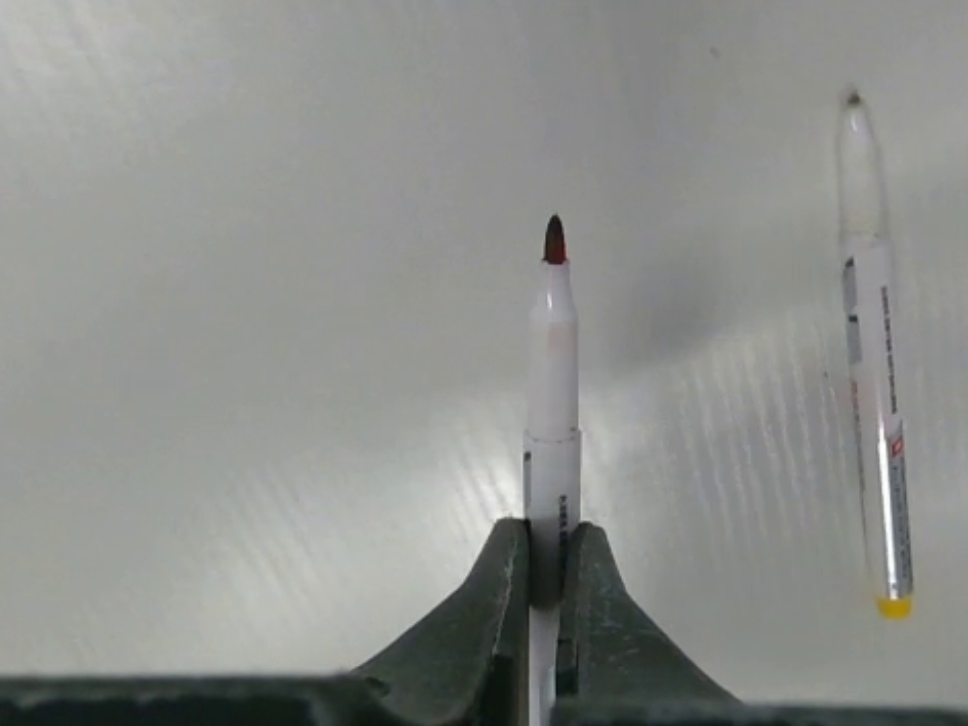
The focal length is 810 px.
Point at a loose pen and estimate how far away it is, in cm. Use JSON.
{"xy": [872, 355], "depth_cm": 18.3}
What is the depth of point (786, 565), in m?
0.212
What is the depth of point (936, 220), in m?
0.180
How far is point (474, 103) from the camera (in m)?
0.163
